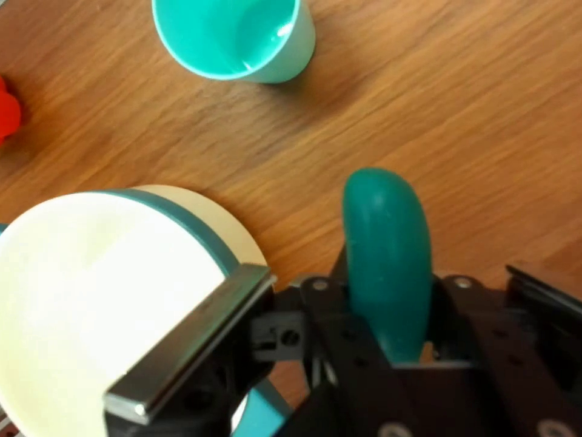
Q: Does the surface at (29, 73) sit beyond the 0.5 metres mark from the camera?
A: No.
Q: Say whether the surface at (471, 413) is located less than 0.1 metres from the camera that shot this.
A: Yes.
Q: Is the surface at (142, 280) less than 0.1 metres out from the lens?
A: No.
